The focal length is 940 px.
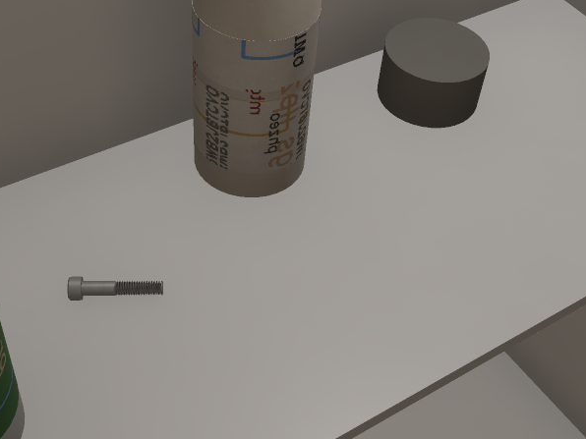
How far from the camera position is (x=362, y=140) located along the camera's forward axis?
17.73 inches

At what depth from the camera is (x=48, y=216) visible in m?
0.403

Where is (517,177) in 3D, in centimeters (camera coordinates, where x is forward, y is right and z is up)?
(44.1, 10.6, 2.0)

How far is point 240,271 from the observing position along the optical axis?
0.390m

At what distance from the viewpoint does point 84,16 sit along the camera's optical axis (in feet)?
1.243

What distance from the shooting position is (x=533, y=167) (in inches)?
17.56

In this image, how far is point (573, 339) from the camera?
0.651 meters

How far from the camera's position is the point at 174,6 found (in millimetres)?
402

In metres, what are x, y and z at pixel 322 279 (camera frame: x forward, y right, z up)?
(0.390, 0.012, -0.025)

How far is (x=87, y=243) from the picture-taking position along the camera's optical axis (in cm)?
39.5

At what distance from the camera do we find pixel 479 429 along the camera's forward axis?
2.231ft

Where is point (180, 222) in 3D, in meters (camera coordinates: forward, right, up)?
(0.406, -0.048, -0.001)

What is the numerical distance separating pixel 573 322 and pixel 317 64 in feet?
0.947
